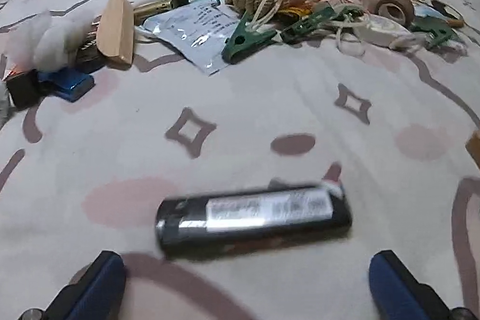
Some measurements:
Pick the farther one: the foil packet at (195,33) or the black lighter at (255,220).
foil packet

Estimate the physical length of the black lighter at (255,220) from the picture. [cm] Roughly is fine.
8

